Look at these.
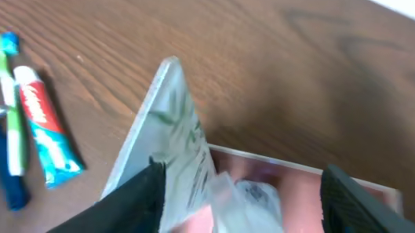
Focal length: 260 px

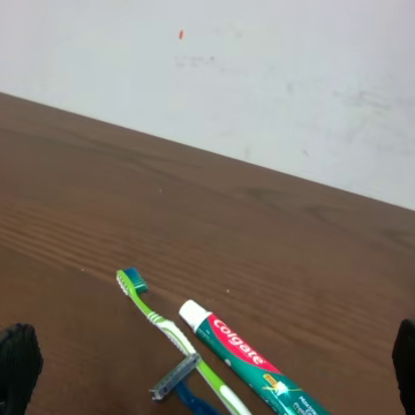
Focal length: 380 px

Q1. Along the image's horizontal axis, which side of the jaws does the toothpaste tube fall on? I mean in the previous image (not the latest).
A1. left

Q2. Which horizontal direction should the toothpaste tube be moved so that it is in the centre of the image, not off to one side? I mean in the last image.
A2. left

